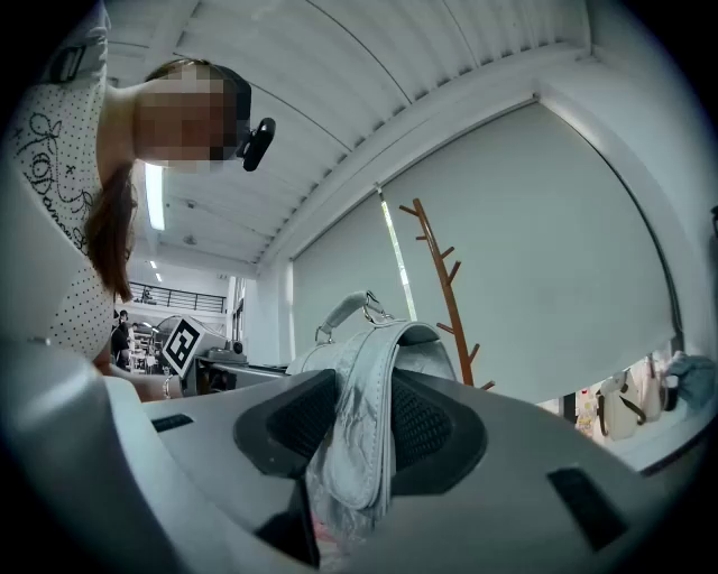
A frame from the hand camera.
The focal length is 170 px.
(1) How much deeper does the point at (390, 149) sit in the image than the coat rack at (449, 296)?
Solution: around 0.75 m
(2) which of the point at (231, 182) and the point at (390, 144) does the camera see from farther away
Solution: the point at (231, 182)
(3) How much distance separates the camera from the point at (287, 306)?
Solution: around 2.34 m
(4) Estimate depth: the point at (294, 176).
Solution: around 1.64 m
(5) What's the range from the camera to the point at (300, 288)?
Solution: around 2.28 m
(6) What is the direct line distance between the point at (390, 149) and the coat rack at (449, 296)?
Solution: around 1.49 m
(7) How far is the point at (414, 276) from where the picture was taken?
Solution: around 1.18 m
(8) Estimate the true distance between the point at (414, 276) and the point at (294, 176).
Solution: around 1.68 m
